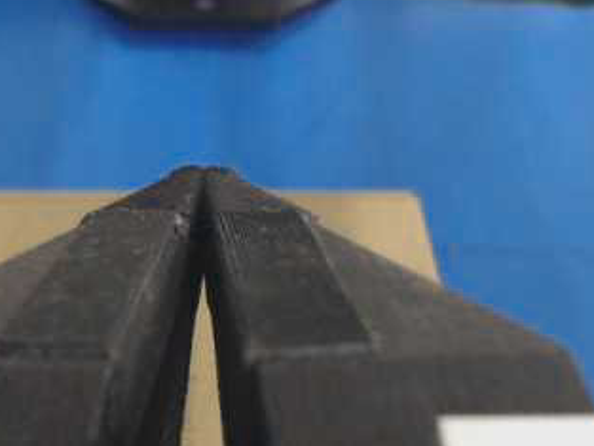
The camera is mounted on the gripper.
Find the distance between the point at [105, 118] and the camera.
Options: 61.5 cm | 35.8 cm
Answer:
61.5 cm
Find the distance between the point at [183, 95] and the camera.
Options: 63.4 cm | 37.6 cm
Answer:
63.4 cm
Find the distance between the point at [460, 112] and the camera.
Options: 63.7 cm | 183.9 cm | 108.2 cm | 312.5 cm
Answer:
63.7 cm
